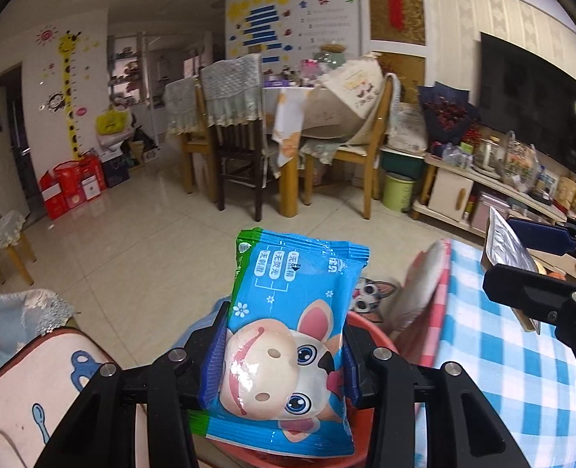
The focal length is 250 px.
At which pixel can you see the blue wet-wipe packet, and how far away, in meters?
[293, 341], 0.093 meters

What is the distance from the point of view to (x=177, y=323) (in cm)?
83.3

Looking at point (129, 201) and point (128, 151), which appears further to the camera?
point (128, 151)

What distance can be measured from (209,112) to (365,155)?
89.7 centimetres

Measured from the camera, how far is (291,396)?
76mm

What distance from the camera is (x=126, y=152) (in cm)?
238.2

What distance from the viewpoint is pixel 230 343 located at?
9.2 centimetres

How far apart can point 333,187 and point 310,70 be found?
93.2 cm

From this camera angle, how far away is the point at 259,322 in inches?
3.93

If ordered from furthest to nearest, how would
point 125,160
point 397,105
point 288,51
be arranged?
1. point 125,160
2. point 288,51
3. point 397,105

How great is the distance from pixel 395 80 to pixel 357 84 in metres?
0.222

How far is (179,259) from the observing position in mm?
1161

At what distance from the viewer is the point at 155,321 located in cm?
83.1

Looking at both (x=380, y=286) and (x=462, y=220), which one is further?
(x=462, y=220)

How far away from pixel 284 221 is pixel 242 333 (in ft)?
4.518

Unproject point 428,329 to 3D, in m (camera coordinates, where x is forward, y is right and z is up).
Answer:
(0.316, 0.222, -0.147)

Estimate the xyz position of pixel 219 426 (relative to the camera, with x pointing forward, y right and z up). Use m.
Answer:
(0.072, -0.027, -0.076)

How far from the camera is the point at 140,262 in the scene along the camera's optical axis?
113.7 centimetres
